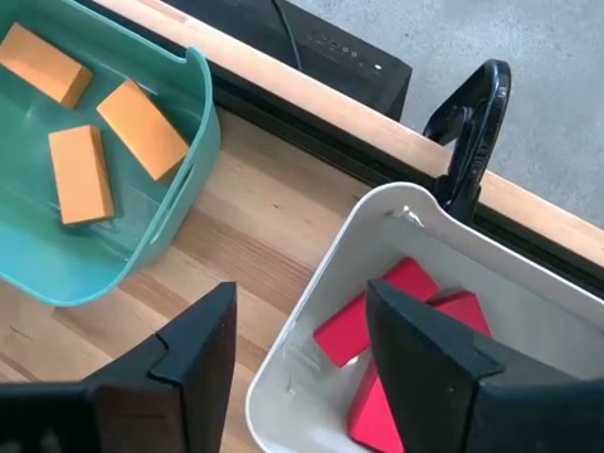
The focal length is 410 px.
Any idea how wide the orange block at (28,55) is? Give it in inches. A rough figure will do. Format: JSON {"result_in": 1}
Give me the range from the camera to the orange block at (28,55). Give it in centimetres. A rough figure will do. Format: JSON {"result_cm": 27}
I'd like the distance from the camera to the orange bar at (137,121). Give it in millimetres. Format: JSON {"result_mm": 245}
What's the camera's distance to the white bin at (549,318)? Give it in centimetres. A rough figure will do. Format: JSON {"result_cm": 24}
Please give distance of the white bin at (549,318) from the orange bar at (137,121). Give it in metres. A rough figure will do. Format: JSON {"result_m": 0.27}
